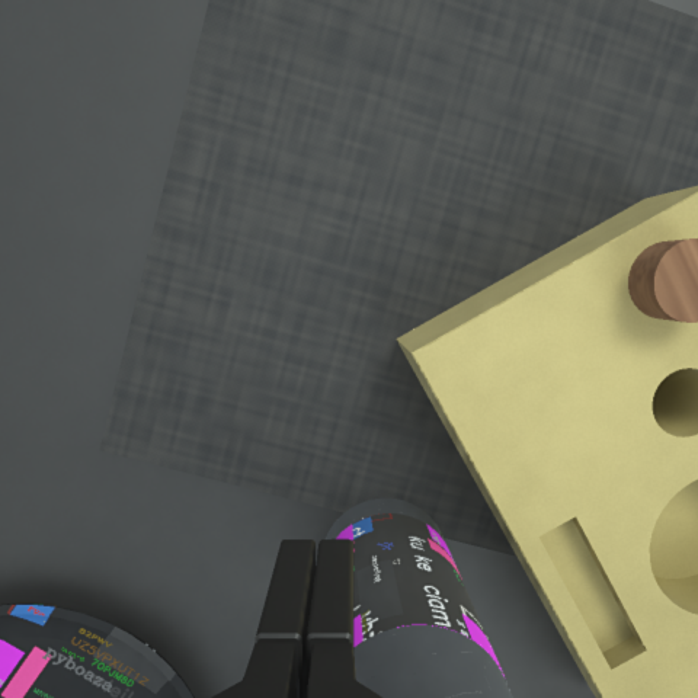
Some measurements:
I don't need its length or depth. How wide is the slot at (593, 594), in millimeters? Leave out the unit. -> 14
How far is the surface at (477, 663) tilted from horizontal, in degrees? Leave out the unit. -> 90
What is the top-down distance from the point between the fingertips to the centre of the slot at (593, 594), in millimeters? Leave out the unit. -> 104
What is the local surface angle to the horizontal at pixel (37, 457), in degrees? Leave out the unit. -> 0
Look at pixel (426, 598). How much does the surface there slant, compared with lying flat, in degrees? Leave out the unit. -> 90
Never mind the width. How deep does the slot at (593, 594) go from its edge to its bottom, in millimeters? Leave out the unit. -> 8
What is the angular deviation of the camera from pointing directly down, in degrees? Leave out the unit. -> 8
